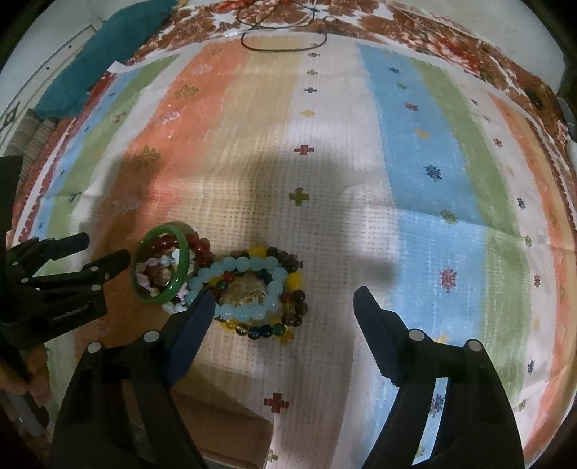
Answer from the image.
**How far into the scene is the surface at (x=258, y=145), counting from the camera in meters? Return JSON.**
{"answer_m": 0.212}

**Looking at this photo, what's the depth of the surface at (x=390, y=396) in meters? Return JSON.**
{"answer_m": 0.128}

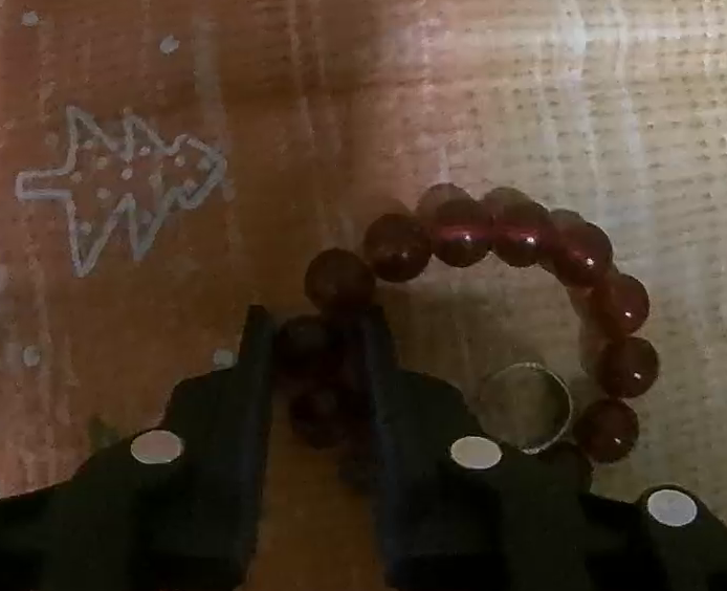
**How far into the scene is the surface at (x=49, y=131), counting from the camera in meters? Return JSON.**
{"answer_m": 0.117}

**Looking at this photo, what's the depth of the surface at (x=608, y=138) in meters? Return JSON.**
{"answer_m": 0.128}

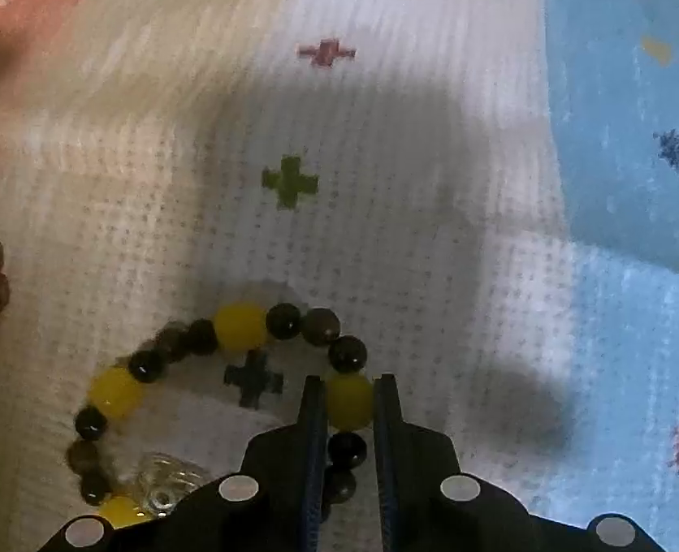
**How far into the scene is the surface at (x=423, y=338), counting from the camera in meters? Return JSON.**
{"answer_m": 0.130}

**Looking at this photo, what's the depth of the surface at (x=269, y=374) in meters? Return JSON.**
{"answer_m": 0.129}

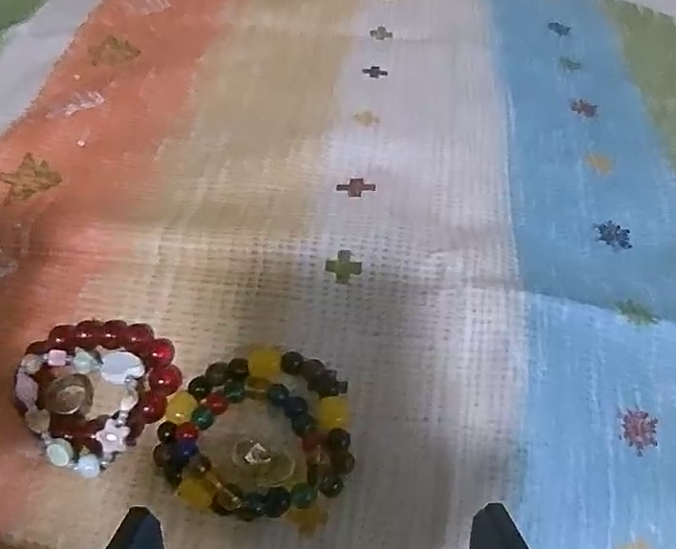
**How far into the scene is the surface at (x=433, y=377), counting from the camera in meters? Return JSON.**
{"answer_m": 0.240}

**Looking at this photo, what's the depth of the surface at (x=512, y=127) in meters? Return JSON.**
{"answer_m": 0.344}

